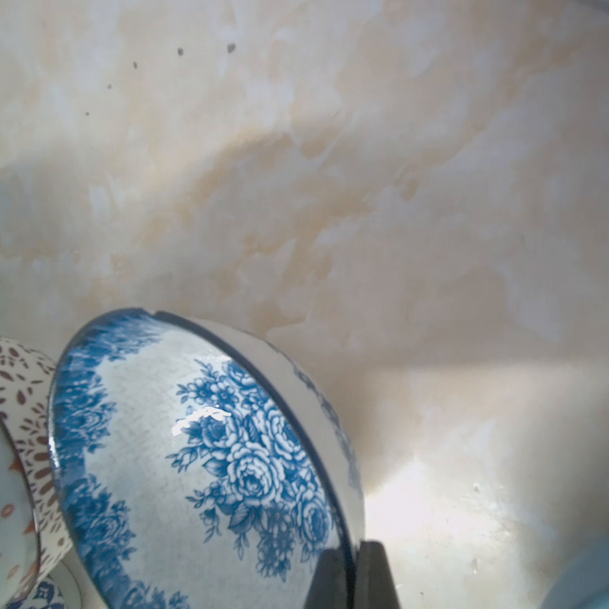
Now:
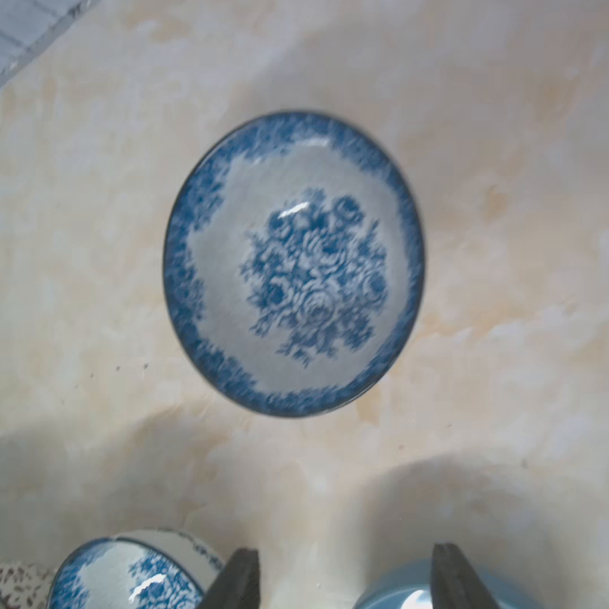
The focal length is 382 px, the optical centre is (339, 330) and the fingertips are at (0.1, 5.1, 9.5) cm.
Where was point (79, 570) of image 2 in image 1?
[98, 364]
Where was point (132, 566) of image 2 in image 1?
[183, 387]
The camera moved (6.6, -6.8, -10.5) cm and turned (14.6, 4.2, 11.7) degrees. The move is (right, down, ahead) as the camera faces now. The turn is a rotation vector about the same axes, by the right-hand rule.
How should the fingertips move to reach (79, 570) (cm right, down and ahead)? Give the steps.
Match in image 1: (98, 364)
Lens distortion: small, but non-square pixels can throw off triangulation
Estimated depth ~ 19.8 cm
Right of the camera ~ -13.6 cm
Down from the camera ~ 11.6 cm
From the fingertips = (right, down, depth) - fingertips = (-13.6, 11.6, 19.8) - (0.1, 5.1, 9.5) = (-13.7, 6.5, 10.3) cm
If I closed now, would that point be between the fingertips? no
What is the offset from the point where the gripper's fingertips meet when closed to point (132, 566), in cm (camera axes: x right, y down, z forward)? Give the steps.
Match in image 1: (183, 387)
Lens distortion: small, but non-square pixels can throw off triangulation
Estimated depth ~ 21.0 cm
Right of the camera ~ -11.4 cm
Down from the camera ~ 12.1 cm
From the fingertips = (right, down, depth) - fingertips = (-11.4, 12.1, 21.0) - (0.1, 5.1, 9.5) = (-11.5, 7.0, 11.5) cm
If I closed now, would that point be between the fingertips? no
